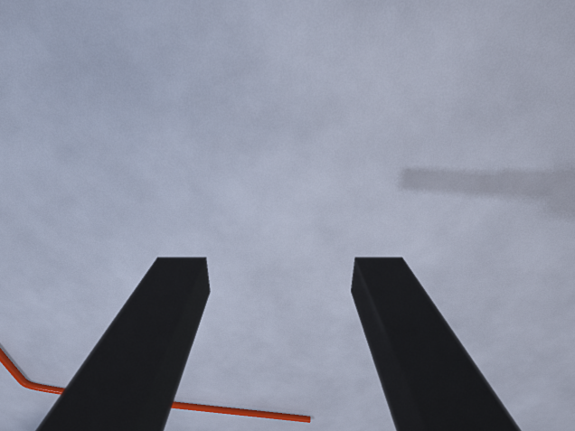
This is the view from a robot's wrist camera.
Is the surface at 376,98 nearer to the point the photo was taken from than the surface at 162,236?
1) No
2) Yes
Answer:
2) Yes
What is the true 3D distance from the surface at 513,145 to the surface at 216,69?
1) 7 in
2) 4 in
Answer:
1) 7 in
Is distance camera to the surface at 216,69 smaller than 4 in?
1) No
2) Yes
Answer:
1) No
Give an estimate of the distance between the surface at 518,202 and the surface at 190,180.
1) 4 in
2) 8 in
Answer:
2) 8 in
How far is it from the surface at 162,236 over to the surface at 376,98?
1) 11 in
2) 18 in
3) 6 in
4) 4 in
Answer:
3) 6 in
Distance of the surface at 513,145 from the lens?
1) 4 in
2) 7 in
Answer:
2) 7 in
